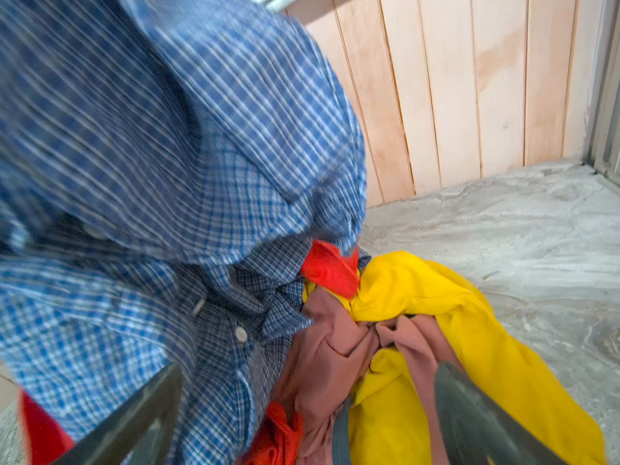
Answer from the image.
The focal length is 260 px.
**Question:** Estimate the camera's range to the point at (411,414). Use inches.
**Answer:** 9.1 in from the camera.

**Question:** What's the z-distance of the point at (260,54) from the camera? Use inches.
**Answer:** It's about 4.3 in away.

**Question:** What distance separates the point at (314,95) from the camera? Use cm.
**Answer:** About 12.3 cm.

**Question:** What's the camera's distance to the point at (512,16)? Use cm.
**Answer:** Depth: 37.1 cm.

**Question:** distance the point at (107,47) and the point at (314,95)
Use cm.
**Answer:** roughly 8.5 cm

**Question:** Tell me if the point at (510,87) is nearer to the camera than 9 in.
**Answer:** no

